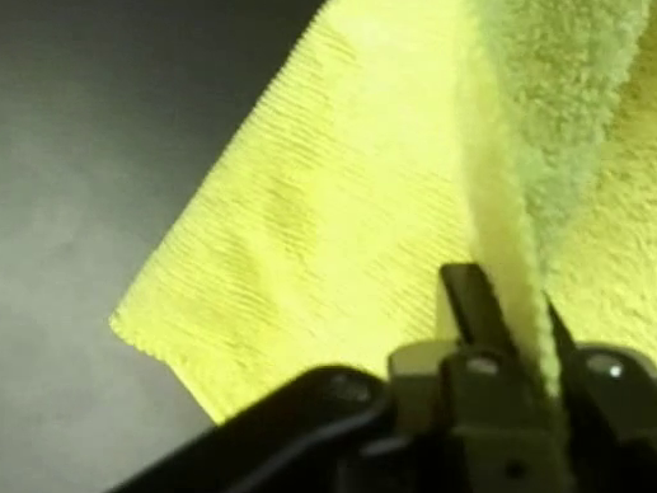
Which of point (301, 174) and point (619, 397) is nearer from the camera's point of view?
point (619, 397)

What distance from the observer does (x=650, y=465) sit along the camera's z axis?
10.0cm

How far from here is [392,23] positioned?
223 millimetres

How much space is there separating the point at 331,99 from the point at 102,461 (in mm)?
146

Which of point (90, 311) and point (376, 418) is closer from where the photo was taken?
point (376, 418)

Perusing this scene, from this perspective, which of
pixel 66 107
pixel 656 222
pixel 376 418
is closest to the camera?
pixel 376 418

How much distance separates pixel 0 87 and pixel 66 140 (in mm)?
24

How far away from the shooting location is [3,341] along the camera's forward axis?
0.956ft

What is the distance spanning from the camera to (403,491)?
0.12m

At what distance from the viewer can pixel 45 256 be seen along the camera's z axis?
0.28 meters

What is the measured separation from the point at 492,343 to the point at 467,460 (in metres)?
0.04

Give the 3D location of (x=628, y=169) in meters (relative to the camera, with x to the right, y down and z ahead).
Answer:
(0.071, -0.018, 0.221)

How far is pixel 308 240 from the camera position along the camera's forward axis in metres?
0.24

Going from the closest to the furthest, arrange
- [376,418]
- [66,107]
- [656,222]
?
[376,418] < [656,222] < [66,107]

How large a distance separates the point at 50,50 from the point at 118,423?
117 mm

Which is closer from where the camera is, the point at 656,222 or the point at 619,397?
the point at 619,397

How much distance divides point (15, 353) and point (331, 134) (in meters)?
0.13

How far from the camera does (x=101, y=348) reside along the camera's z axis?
287 millimetres

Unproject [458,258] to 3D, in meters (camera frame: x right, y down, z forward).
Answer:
(0.031, 0.003, 0.226)

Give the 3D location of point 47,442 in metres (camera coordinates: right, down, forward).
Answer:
(-0.090, 0.063, 0.302)

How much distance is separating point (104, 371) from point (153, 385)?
0.052ft

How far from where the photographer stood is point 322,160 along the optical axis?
0.23 metres

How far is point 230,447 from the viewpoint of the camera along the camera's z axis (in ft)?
0.36
